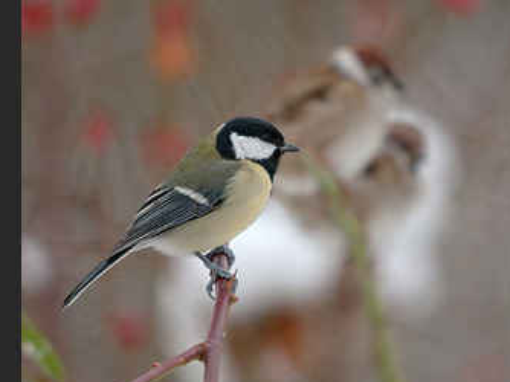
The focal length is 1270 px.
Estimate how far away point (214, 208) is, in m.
0.606
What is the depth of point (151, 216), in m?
0.595
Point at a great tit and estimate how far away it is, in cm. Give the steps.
Pixel: (203, 197)
Endpoints: (66, 304), (280, 133)
Span in pixels = √((280 − 66)² + (304 − 133)²) = 274 px
Physical span ≈ 13.0 cm
Depth = focal length × physical span / span in pixels = 1270 × 13.0 / 274 = 60.3 cm
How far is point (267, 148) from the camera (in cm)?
58.5
